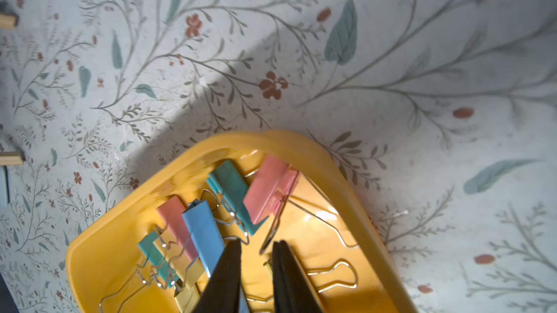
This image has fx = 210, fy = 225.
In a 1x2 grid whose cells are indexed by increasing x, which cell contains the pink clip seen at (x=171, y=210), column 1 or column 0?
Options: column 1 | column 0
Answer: column 0
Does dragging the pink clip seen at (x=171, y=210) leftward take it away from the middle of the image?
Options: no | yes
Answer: yes
